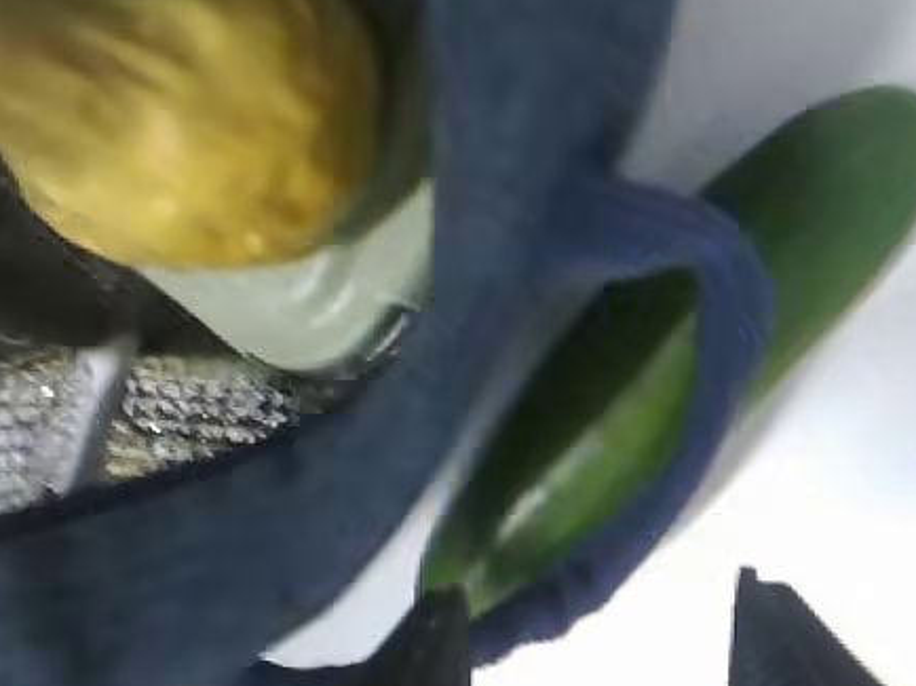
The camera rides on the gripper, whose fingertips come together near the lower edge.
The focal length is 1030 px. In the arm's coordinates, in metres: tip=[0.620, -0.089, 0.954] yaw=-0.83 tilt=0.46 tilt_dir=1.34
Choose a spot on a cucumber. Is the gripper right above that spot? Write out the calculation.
Cucumber: at (794, 229)
Spot straight below the gripper: (750, 507)
Error right in the image ≈ 0.013 m
Error up in the image ≈ 0.068 m
Image right, in the arm's axes = (cos(yaw), sin(yaw)) = (cos(-0.83), sin(-0.83)) = (0.675, -0.738)
Image up, in the arm's axes = (-sin(yaw), cos(yaw)) = (0.738, 0.675)
Move = error right · image right + error up · image up = 0.013 · (0.675, -0.738) + 0.068 · (0.738, 0.675) = (0.059, 0.036) m
Goal = tip + move = (0.620, -0.089) + (0.059, 0.036) = (0.679, -0.053) m
Distance to move = √(0.059² + 0.036²) = 0.069 m
Lined up (within 0.02 m)? 0.069 ≥ 0.02, so no
